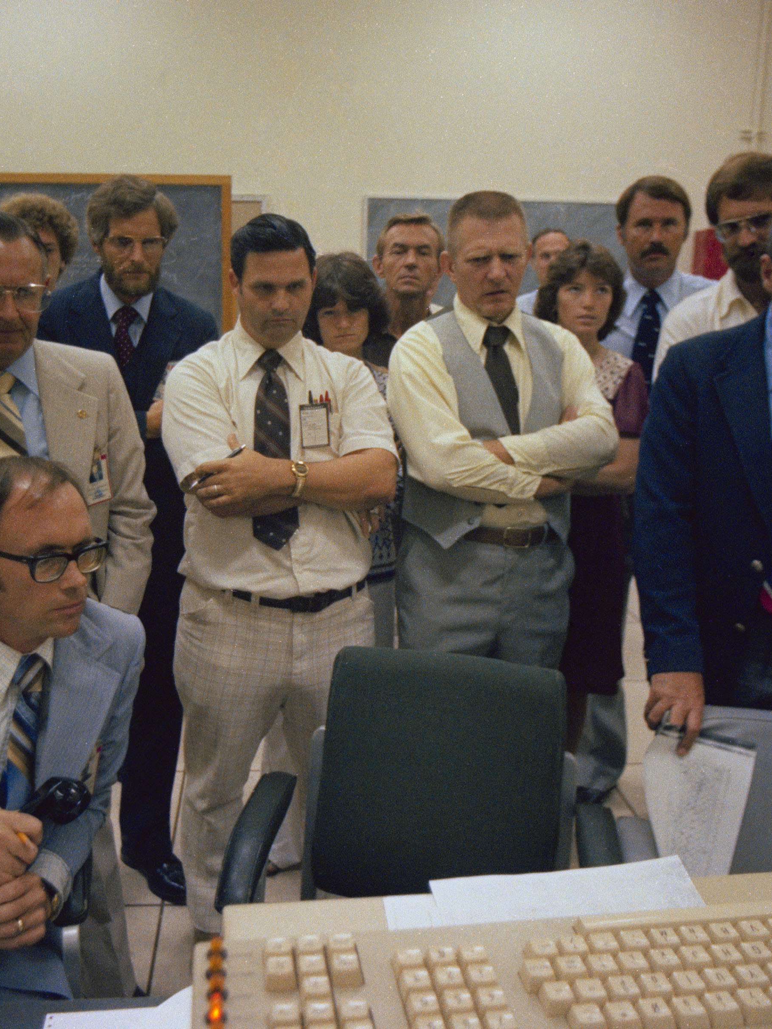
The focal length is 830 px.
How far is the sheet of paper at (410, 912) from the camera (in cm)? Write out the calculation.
Edges: (385, 913), (437, 909)
Actual size ≈ 6.1 cm
Apparent size = √((437 - 385)² + (913 - 909)²) = 52 px
Depth = focal length × actual size / apparent size = 830 × 6.1 / 52 = 97.4 cm
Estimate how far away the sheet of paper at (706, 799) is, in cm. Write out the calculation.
Edges: (699, 737), (699, 875)
Actual size ≈ 22.7 cm
Apparent size = 875 - 737 = 138 px
Depth = focal length × actual size / apparent size = 830 × 22.7 / 138 = 136.5 cm
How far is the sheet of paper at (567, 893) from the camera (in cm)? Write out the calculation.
Edges: (436, 902), (692, 880)
Actual size ≈ 31.2 cm
Apparent size = √((692 - 436)² + (902 - 880)²) = 257 px
Depth = focal length × actual size / apparent size = 830 × 31.2 / 257 = 100.8 cm
